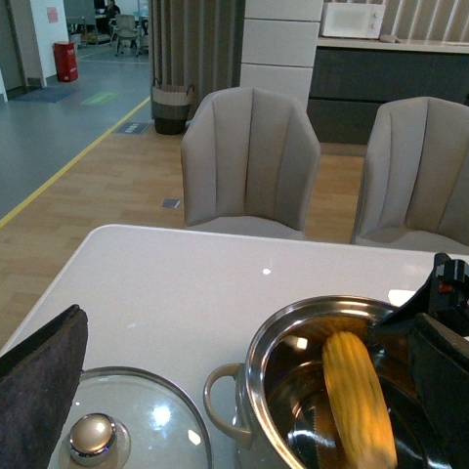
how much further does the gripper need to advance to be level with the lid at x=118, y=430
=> Only counting the approach direction, the lid at x=118, y=430 is forward of the fingertip plane by 175 mm.
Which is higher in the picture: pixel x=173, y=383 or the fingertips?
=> In the picture, the fingertips appear higher than pixel x=173, y=383.
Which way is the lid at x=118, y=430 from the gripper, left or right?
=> Horizontally, the lid at x=118, y=430 is offset from the gripper to the left.
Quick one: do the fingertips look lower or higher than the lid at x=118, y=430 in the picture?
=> The fingertips are higher in the picture.
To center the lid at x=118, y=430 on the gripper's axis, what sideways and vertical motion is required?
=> The in-plane displacement from the gripper axis to the lid at x=118, y=430 amounts to 104 mm left and 308 mm down.
